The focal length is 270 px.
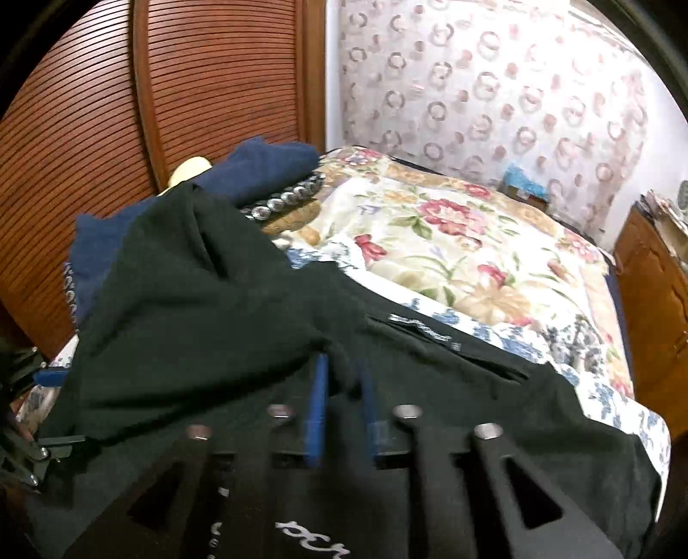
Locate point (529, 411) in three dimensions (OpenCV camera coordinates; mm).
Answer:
(118, 74, 129)

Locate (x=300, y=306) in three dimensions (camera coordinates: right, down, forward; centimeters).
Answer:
(-3.0, 0.9, 19.1)

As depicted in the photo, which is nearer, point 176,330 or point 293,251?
point 176,330

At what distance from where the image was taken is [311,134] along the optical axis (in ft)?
3.666

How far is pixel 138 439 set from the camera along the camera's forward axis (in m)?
0.118

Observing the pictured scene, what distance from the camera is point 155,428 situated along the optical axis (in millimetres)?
126

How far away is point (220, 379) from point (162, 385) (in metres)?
0.040

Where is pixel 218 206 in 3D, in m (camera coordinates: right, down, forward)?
(-0.101, -0.071, 0.193)

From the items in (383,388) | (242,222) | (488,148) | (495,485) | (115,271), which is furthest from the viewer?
(488,148)

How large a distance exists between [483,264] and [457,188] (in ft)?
1.658

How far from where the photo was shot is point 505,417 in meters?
0.132

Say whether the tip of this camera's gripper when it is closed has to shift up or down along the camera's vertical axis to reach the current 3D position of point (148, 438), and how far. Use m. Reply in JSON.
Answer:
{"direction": "down", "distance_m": 0.057}

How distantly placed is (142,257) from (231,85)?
868 millimetres

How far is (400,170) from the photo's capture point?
109.0 cm

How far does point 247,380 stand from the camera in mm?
152

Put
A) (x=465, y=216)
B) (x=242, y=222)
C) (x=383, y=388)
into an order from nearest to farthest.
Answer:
(x=383, y=388) → (x=242, y=222) → (x=465, y=216)

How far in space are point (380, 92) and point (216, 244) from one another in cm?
191.7

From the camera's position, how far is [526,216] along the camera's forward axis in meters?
0.894

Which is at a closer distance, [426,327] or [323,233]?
[426,327]

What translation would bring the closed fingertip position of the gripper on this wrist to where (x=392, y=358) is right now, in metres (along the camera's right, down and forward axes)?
(0.032, 0.007, 0.048)

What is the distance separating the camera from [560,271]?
2.231ft

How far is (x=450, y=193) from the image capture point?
3.217 ft

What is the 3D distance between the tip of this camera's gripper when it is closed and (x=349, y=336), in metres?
0.056

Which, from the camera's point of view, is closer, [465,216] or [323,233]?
[323,233]

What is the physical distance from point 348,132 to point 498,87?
3.860 ft

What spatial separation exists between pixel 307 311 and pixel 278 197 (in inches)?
5.57

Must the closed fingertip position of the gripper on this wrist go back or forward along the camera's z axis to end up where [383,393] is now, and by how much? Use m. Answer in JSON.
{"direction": "back", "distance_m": 0.041}
